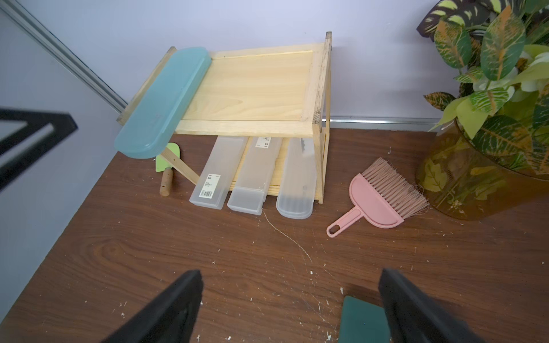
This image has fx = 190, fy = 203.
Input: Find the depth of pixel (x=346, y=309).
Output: 31 cm
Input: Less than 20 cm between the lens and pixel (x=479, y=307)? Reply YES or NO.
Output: NO
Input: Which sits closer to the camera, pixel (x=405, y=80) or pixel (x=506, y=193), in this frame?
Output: pixel (x=506, y=193)
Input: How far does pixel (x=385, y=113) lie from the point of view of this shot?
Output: 48 cm
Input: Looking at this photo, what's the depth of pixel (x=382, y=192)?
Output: 41 cm
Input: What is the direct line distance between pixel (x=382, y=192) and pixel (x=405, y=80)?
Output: 23 cm
